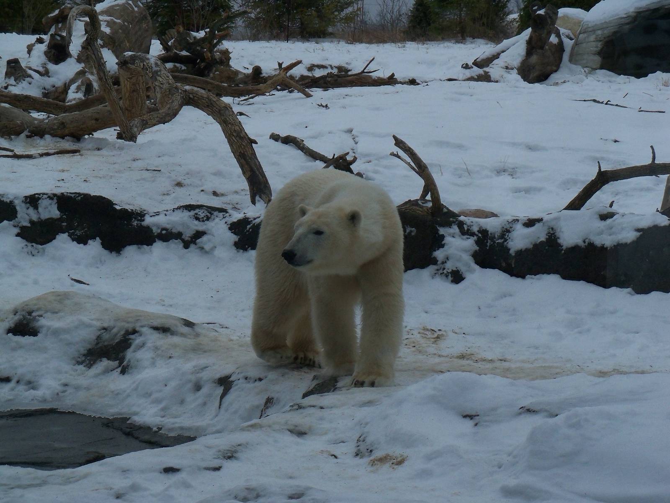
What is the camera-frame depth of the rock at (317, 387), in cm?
1090.0
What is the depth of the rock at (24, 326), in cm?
1210.0
